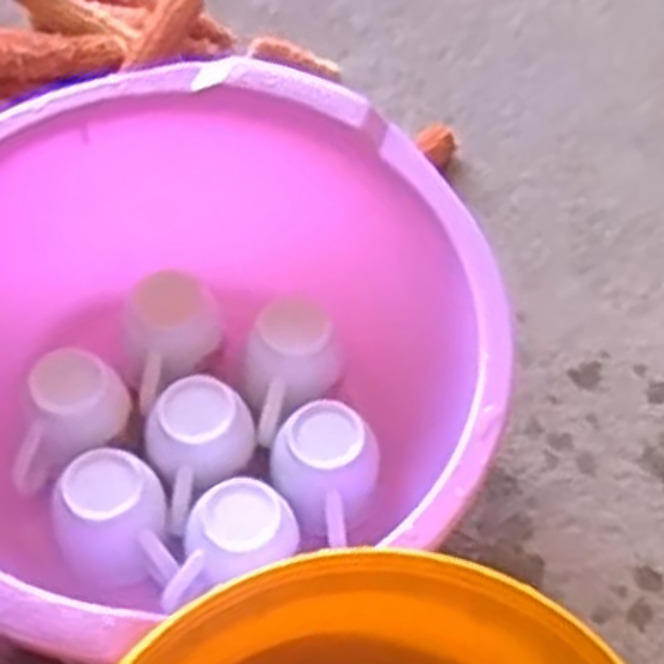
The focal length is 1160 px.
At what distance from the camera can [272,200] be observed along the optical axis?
749mm

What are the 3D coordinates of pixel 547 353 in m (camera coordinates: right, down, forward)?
(0.161, 0.016, 0.859)

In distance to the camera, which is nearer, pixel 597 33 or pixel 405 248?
pixel 405 248

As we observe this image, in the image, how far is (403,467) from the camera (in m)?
0.77

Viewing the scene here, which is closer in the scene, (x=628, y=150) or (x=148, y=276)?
(x=148, y=276)

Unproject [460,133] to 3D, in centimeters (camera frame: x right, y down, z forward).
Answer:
(10.5, -16.2, 95.8)

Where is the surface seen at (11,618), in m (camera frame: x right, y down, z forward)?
(-0.154, 0.138, 0.552)

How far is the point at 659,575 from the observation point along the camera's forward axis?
762 mm

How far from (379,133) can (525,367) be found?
0.22m

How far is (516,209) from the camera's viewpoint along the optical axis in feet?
3.04

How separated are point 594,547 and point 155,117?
15.87 inches

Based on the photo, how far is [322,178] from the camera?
0.74 m

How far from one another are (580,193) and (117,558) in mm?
477

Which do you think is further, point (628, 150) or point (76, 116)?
point (628, 150)

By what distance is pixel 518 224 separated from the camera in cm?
91.6

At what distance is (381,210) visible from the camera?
2.442 feet

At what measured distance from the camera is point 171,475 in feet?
2.42

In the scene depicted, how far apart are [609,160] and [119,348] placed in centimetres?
43.0

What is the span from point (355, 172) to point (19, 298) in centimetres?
22.4

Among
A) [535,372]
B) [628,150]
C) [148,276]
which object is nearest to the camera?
[148,276]

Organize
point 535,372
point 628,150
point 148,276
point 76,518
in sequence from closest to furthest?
point 76,518 → point 148,276 → point 535,372 → point 628,150

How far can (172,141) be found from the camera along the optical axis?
2.434 ft

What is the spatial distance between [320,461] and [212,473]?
0.237 ft
